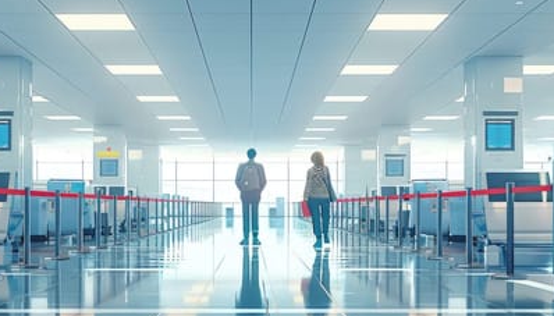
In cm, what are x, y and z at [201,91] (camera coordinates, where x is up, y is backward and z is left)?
(168, -1728, 191)

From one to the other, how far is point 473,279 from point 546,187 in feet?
4.59

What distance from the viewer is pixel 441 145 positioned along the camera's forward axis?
34.6m

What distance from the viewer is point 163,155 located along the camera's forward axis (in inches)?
1686

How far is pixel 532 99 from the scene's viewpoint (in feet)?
63.9

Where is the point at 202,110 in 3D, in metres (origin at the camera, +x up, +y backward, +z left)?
(1.45, -21.11, 2.29)

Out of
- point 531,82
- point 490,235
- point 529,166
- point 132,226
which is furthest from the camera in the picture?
point 529,166

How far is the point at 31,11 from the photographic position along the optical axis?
9.83m

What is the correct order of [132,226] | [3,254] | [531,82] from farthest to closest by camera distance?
[132,226] > [531,82] > [3,254]

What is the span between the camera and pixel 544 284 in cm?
702

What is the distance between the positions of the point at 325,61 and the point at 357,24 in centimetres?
288

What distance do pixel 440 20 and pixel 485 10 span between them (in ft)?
2.50

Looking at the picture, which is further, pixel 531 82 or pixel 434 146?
pixel 434 146

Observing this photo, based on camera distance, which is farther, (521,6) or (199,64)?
(199,64)

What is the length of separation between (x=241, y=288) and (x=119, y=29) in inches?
242

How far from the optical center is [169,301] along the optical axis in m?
5.52

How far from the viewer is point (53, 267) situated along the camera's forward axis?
8.56 metres

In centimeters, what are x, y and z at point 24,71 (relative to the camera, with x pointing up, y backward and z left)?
(168, -1325, 492)

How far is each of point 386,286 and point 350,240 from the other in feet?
30.5

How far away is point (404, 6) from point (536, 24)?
2.54 metres

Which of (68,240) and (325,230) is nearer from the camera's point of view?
(325,230)

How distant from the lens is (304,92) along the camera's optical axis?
17499 millimetres

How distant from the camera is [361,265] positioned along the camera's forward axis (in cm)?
911
